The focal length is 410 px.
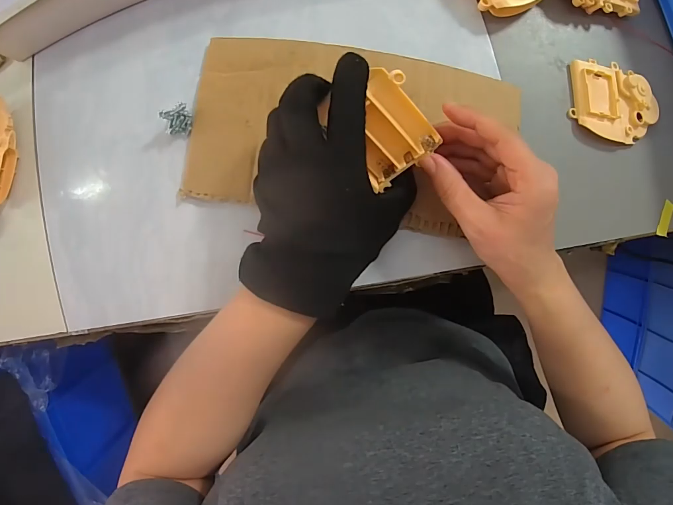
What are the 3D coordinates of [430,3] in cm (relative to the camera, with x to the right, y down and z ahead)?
(7.8, -20.1, 27.6)

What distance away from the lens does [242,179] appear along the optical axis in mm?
282

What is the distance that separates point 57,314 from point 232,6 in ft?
0.992

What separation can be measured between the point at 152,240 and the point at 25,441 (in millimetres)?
440

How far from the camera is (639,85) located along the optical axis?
264 millimetres

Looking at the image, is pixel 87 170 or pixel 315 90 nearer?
pixel 315 90

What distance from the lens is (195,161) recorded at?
11.13 inches

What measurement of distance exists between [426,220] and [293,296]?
0.362 ft

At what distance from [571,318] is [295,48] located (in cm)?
27.4

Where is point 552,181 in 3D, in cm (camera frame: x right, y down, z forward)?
(12.8, -4.4, 21.4)

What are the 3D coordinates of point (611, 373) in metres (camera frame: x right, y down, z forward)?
(0.213, 0.087, 0.249)

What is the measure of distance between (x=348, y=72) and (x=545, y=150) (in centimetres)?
17.9

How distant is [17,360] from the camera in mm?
393

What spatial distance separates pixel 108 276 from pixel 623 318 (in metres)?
1.238

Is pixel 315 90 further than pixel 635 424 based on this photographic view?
No

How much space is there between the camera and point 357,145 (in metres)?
0.225

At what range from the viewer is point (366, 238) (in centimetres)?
24.8

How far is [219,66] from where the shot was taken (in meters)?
0.275

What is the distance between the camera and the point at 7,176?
0.896ft

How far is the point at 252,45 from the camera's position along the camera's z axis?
10.73 inches
